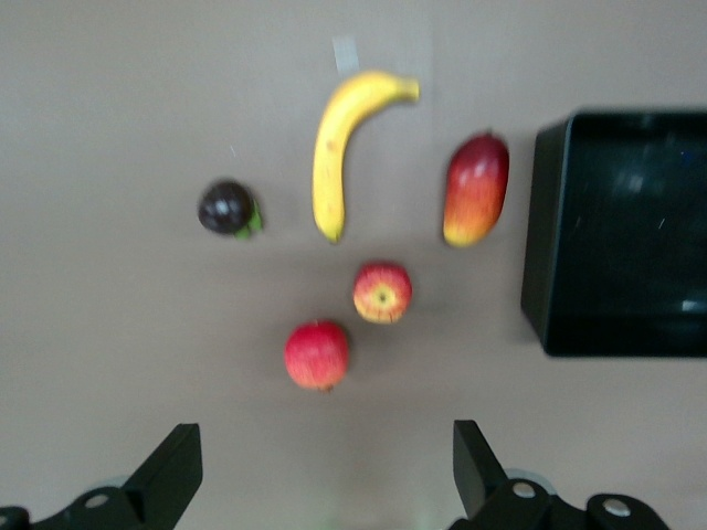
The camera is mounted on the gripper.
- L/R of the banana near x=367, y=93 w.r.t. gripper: Right.
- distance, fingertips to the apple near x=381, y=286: 30.0 centimeters.
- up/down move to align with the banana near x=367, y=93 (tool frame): Up by 21.8 centimeters.
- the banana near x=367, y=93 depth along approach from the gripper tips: 29.2 centimeters.
